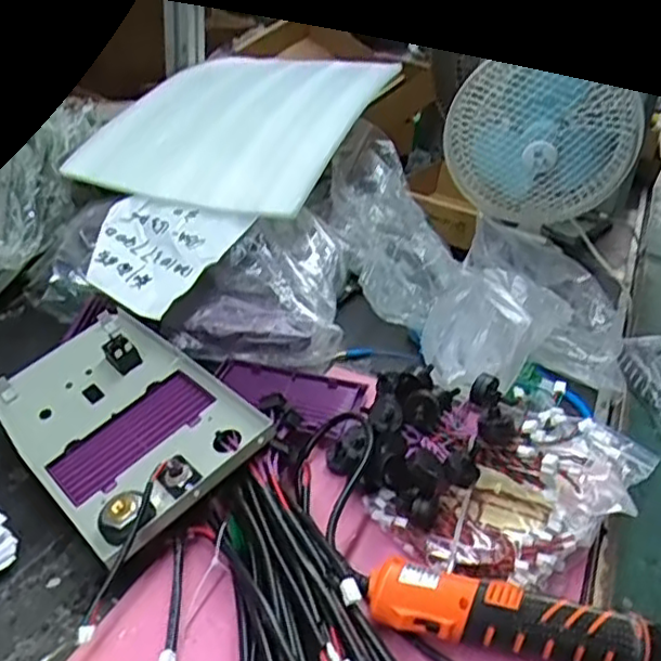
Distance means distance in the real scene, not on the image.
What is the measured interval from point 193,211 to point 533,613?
1.662 feet

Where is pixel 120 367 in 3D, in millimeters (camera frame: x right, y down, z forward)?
(-187, 33, 625)

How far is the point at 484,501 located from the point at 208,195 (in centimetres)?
43.3

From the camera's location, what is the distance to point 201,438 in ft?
1.815

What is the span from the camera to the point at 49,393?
62.0 cm

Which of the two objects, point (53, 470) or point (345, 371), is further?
point (345, 371)

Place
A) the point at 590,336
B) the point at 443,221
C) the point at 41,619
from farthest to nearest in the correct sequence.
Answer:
the point at 443,221 > the point at 590,336 > the point at 41,619

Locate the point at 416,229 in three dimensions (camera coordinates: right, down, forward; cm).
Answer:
(11.1, -13.1, 90.6)

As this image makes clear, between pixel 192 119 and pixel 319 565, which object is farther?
pixel 192 119

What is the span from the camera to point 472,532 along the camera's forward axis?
523mm

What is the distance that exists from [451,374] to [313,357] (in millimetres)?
156

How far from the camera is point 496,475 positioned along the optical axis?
556 millimetres

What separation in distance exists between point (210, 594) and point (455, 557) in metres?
0.177

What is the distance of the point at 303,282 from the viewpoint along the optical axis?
739 millimetres

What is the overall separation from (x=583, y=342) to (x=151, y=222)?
19.63 inches

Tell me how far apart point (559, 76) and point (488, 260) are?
24.4 cm

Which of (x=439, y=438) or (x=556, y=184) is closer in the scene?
(x=439, y=438)

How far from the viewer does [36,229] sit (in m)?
0.785

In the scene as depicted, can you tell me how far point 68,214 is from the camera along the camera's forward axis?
0.820 m

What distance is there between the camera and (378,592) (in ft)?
1.500

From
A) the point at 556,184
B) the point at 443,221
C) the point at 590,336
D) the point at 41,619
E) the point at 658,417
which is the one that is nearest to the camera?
the point at 41,619

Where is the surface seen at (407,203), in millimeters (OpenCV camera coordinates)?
(101, -165, 913)

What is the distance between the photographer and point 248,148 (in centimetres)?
81.5
